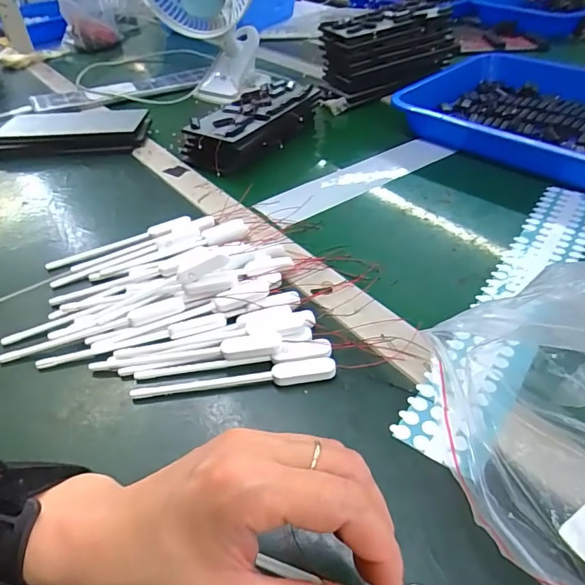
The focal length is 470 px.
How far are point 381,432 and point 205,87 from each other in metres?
0.683

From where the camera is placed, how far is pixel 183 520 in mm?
172

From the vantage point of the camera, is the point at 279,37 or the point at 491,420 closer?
the point at 491,420

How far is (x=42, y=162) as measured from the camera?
631 mm

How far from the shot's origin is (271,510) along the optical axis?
0.554 feet

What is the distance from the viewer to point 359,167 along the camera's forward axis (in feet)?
1.980

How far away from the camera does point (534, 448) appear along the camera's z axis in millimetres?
287

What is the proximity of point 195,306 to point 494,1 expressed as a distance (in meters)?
1.118

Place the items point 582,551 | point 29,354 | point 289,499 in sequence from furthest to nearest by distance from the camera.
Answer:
point 29,354 > point 582,551 > point 289,499

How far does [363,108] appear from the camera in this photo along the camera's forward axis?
2.419ft

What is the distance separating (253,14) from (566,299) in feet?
3.194

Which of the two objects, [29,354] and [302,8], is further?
[302,8]

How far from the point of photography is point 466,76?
0.716 metres

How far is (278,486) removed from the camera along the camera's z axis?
0.171 meters

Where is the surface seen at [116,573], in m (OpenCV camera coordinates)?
(-0.065, 0.104, 0.174)

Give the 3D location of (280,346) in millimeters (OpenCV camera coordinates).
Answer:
(-9, 39, 342)

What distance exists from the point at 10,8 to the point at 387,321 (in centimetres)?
107.0

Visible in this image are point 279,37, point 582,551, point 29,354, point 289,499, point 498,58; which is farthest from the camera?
point 279,37

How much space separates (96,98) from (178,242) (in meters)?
0.474

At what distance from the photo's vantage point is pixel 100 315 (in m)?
0.381

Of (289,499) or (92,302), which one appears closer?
(289,499)

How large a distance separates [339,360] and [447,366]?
0.078 m

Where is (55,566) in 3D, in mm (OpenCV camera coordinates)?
(-94, 109, 185)
